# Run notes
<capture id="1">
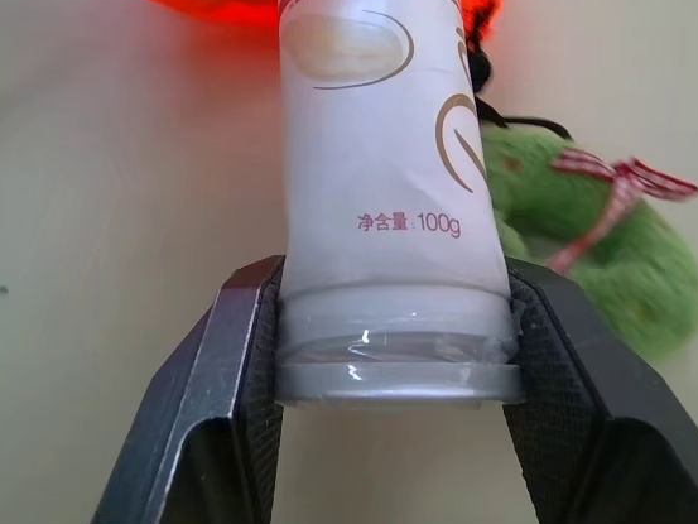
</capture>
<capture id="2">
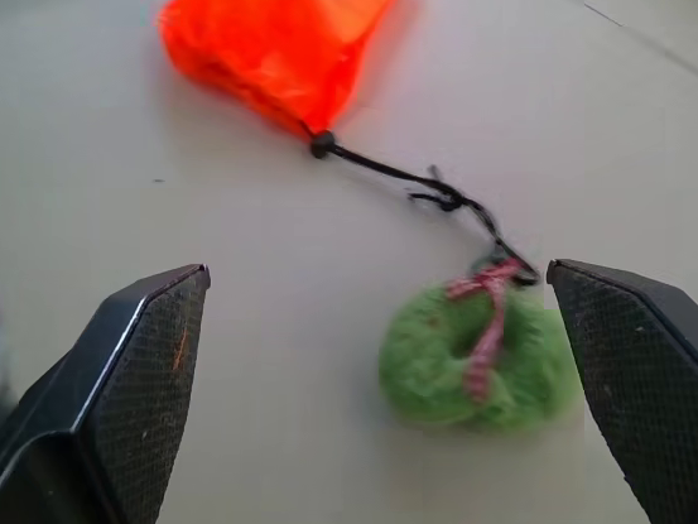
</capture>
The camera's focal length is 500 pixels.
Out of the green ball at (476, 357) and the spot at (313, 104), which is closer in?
The green ball at (476, 357).
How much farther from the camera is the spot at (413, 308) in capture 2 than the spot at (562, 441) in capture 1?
10.4 cm.
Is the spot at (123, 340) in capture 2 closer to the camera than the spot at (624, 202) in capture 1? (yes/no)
Yes.
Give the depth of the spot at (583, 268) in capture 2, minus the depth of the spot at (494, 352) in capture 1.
2.1 cm.
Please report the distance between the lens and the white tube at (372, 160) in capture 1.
8.4 cm.
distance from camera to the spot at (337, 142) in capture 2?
25.4 cm.
